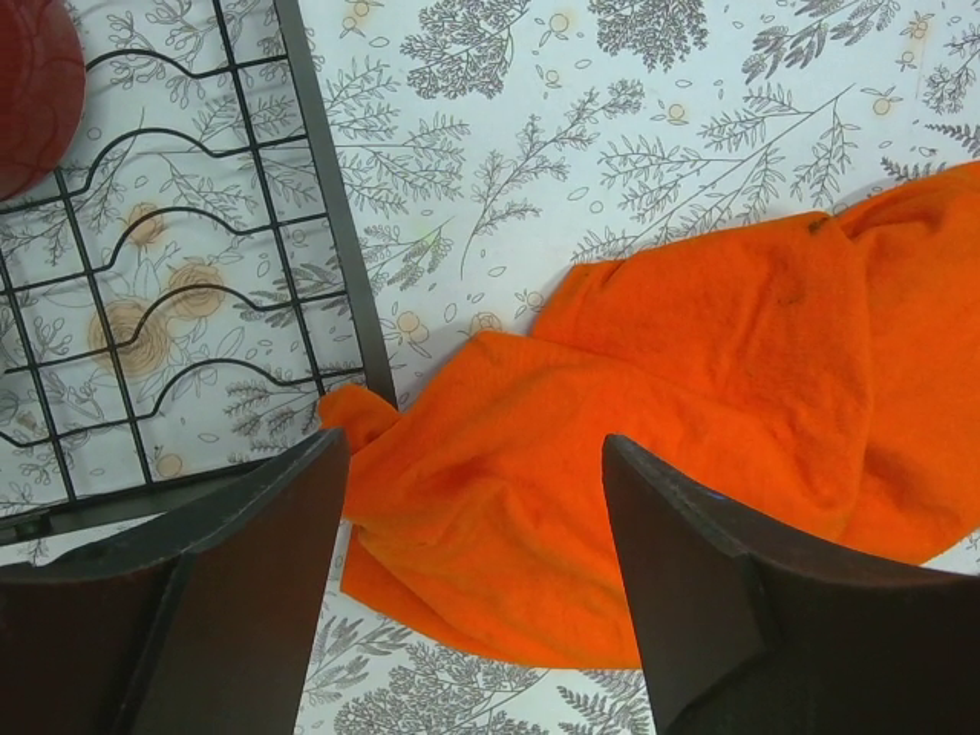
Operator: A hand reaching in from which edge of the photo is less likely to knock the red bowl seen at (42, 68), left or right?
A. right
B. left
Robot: A
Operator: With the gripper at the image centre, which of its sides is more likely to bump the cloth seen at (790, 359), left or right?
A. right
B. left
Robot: A
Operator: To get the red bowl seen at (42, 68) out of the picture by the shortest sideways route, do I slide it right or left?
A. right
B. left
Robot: B
